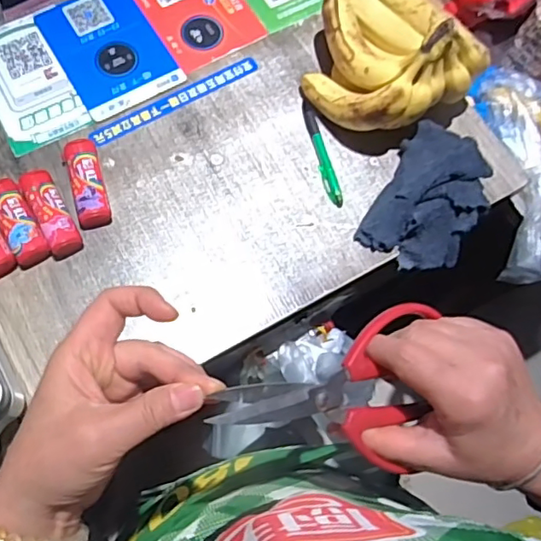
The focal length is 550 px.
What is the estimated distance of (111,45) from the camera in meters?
0.648

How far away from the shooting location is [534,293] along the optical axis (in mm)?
1582

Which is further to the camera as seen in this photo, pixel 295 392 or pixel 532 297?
pixel 532 297

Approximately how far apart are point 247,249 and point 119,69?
269 mm

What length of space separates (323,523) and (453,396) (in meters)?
0.102

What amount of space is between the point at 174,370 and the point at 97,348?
0.146ft

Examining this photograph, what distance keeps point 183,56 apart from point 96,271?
0.288 meters

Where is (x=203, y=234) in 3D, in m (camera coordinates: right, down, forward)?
(-0.074, -0.039, 0.591)

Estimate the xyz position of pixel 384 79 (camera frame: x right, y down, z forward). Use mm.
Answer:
(114, -197, 595)

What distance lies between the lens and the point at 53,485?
0.263m

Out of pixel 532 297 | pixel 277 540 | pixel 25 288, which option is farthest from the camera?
pixel 532 297

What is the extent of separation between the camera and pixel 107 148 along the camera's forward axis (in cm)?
60.4

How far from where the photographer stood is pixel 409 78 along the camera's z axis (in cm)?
57.8

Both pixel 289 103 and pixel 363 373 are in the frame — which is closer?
pixel 363 373

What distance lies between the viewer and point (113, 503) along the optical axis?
0.799 metres

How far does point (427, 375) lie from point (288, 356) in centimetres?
34.6

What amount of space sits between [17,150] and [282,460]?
1.423 feet

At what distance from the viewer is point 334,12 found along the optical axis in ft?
2.063

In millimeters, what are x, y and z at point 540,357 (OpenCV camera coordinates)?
(714, 237, 1594)

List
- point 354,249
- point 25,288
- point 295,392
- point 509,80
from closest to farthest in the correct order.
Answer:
point 295,392
point 25,288
point 354,249
point 509,80

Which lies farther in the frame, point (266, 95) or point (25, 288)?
point (266, 95)

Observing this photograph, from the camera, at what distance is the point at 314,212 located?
62.0cm

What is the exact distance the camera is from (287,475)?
0.460m
